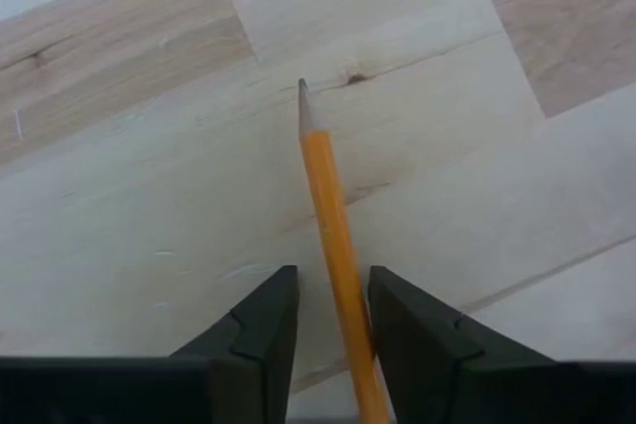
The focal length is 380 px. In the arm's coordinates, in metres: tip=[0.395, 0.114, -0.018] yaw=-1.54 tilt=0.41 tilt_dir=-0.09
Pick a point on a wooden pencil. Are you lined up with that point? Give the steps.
Wooden pencil: at (330, 246)
Spot straight below the gripper: (334, 278)
Offset right in the image ≈ -0.002 m
Offset up in the image ≈ 0.009 m
Image right, in the arm's axes = (cos(yaw), sin(yaw)) = (cos(-1.54), sin(-1.54)) = (0.031, -1.000)
Image up, in the arm's axes = (-sin(yaw), cos(yaw)) = (1.000, 0.031)
Move = offset right · image right + offset up · image up = -0.002 · (0.031, -1.000) + 0.009 · (1.000, 0.031) = (0.009, 0.002) m
Goal = tip + move = (0.395, 0.114) + (0.009, 0.002) = (0.404, 0.116) m
Distance to move = √(0.009² + 0.002²) = 0.009 m
Lined up (within 0.02 m)? 0.009 < 0.02, so yes
